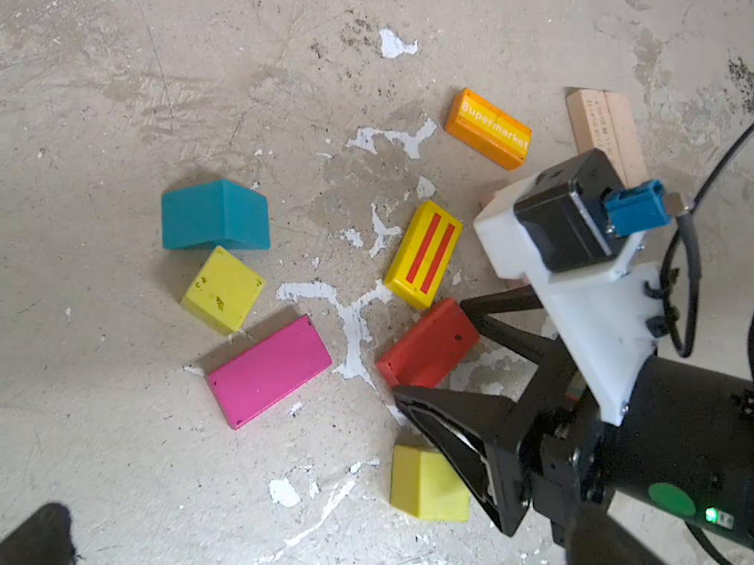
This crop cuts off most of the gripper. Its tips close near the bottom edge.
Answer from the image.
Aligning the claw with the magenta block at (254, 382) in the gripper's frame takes 3.0 cm left and 8.0 cm down.
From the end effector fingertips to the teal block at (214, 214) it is 18.1 cm.
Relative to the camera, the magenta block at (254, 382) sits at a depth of 25.2 cm.
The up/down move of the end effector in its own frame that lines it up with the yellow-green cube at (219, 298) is 3.9 cm down.
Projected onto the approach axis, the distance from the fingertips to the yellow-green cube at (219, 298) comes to 14.4 cm.
